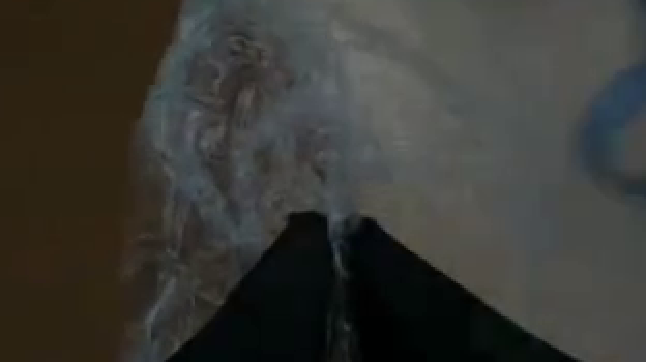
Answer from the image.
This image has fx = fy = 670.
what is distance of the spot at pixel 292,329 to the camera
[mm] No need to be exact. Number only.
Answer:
68
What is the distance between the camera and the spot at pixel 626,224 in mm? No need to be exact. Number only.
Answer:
254
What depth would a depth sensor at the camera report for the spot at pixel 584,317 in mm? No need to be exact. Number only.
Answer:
246
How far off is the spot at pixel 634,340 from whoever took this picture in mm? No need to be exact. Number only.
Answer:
236
